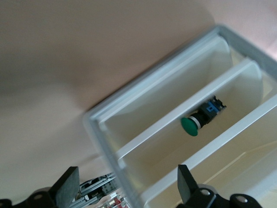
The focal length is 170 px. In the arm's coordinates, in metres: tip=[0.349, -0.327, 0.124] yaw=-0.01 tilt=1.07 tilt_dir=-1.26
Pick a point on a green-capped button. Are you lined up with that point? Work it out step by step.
Green-capped button: pixel (197, 122)
Spot straight below the gripper: (78, 74)
Gap right in the picture ≈ 0.138 m
Gap up in the picture ≈ -0.097 m
Picture right, in the arm's axes = (cos(yaw), sin(yaw)) = (cos(-0.01), sin(-0.01)) = (1.000, -0.010)
Picture up, in the arm's axes = (-sin(yaw), cos(yaw)) = (0.010, 1.000)
Move = gap right · picture right + gap up · picture up = 0.138 · (1.000, -0.010) + (-0.097) · (0.010, 1.000) = (0.137, -0.098) m
Goal = tip + move = (0.349, -0.327) + (0.137, -0.098) = (0.486, -0.425) m
Length of the move = √(0.137² + (-0.098)²) = 0.168 m
Lined up (within 0.02 m)? 0.168 ≥ 0.02, so no
